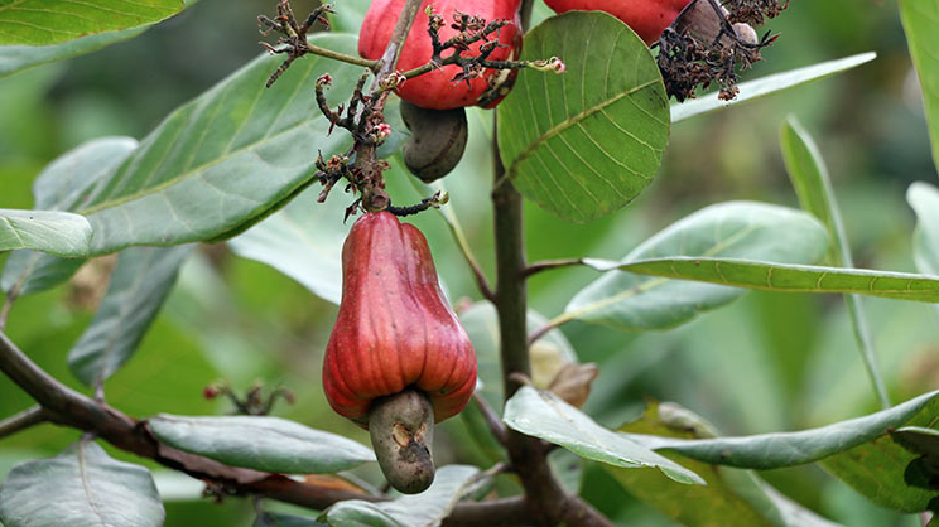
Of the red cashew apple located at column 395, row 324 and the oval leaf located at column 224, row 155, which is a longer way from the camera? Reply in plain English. In this photo, of the red cashew apple located at column 395, row 324 and the oval leaf located at column 224, row 155, the more distant one is the oval leaf.
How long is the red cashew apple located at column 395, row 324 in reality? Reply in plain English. The physical length of the red cashew apple located at column 395, row 324 comes to roughly 6.9 centimetres.
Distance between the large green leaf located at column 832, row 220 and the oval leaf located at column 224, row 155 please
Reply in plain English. The distance from the large green leaf located at column 832, row 220 to the oval leaf located at column 224, row 155 is 27.9 centimetres.
